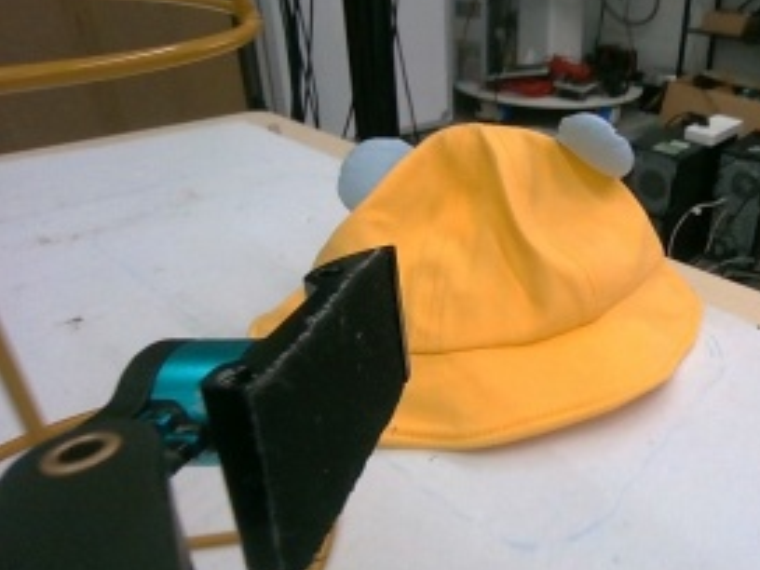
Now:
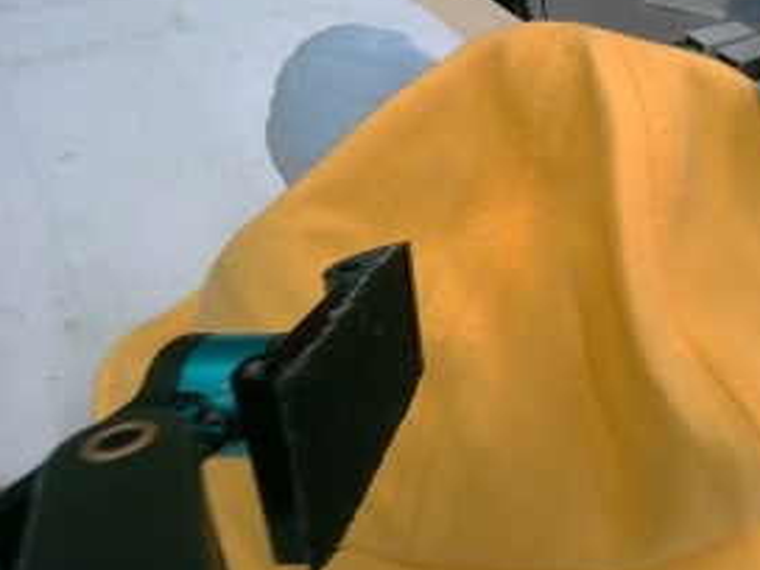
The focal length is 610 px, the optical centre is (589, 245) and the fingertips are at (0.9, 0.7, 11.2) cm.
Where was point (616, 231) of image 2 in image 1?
[505, 199]
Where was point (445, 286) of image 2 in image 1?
[433, 240]
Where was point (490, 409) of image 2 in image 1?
[465, 279]
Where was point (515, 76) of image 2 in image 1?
[451, 147]
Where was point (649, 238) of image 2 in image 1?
[520, 200]
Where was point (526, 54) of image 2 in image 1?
[454, 137]
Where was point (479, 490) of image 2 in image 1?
[466, 311]
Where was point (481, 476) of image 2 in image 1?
[466, 306]
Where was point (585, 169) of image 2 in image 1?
[487, 180]
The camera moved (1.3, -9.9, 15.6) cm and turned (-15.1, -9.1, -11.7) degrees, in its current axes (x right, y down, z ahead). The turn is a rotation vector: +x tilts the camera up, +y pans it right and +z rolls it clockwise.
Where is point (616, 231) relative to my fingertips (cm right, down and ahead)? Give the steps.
In image 1: (505, 199)
Lens distortion: small
Without the rotation = (505, 199) rotated by (15.1, 9.1, 11.7) degrees = (629, 25)
Parallax in y = 25 - 231 = -206 px
Pixels from centre = 25 - 245 = -220 px
Depth = (focal length · move down - pixels from centre · move ahead) / parallax = (610 · (-9.9) - (-220) · 15.6) / (-206) = (-6039 - (-3432)) / (-206) = -2607 / (-206) = 12.7 cm
Right of the camera = (x - centre x) · depth / focal length = (616 - 589) · 12.7 / 610 = 0.6 cm
Down from the camera = (y - centre y) · depth / focal length = (231 - 245) · 12.7 / 610 = -0.3 cm
From the fingertips = (right, down, depth) - fingertips = (0.6, -0.3, 12.7) - (0.9, 0.7, 11.2) = (-0.3, -1.0, 1.5) cm
Would the fingertips close on that exact spot? no
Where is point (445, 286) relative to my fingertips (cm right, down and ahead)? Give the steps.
In image 1: (433, 240)
Lens distortion: small
Without the rotation = (433, 240) rotated by (15.1, 9.1, 11.7) degrees = (549, 55)
Parallax in y = 55 - 286 = -231 px
Pixels from centre = 55 - 245 = -190 px
Depth = (focal length · move down - pixels from centre · move ahead) / parallax = (610 · (-9.9) - (-190) · 15.6) / (-231) = (-6039 - (-2964)) / (-231) = -3075 / (-231) = 13.3 cm
Right of the camera = (x - centre x) · depth / focal length = (445 - 589) · 13.3 / 610 = -3.1 cm
Down from the camera = (y - centre y) · depth / focal length = (286 - 245) · 13.3 / 610 = 0.9 cm
From the fingertips = (right, down, depth) - fingertips = (-3.1, 0.9, 13.3) - (0.9, 0.7, 11.2) = (-4.0, 0.2, 2.1) cm
Would the fingertips close on that exact spot? no
